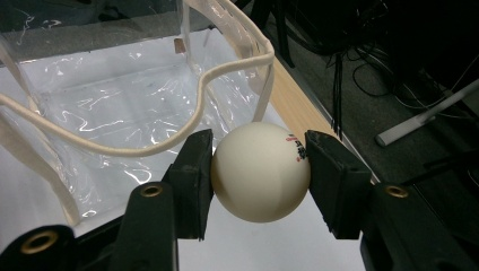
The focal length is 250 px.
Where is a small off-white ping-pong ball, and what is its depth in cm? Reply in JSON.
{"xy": [260, 164], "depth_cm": 8.8}
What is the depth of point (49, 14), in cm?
31.0
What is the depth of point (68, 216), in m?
0.279
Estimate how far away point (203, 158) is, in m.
0.084
